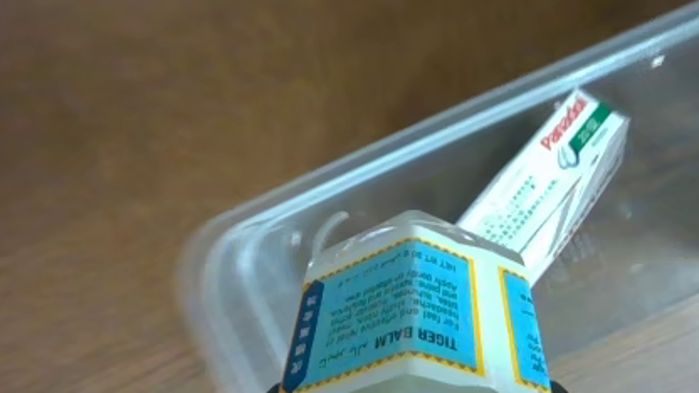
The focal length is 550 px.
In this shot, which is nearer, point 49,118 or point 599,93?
point 599,93

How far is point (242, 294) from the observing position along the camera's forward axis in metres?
0.26

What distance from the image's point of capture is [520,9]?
241mm

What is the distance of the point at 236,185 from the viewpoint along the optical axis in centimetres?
25.4

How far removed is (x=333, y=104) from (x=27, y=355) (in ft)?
0.59

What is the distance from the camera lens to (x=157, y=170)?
25.6cm

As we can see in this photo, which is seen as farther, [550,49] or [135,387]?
[135,387]

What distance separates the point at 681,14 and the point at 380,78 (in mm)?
141

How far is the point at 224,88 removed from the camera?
25.2 centimetres

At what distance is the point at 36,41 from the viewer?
258 mm

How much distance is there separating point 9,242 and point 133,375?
0.08 meters

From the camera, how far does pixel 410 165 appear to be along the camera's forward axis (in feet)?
0.81

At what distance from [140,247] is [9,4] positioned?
11.8 cm

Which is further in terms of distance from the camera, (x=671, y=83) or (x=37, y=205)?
(x=37, y=205)

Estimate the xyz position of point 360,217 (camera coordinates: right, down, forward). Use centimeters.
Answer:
(0.6, 1.0, 25.0)

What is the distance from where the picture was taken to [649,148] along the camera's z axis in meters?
0.24

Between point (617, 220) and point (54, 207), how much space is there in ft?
0.84

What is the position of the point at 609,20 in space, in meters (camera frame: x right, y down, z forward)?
(0.118, -0.080, 0.238)

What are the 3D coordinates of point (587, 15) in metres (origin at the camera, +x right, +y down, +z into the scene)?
(0.108, -0.082, 0.238)

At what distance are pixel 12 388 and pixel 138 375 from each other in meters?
0.06

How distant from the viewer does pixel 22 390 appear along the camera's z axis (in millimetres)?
264
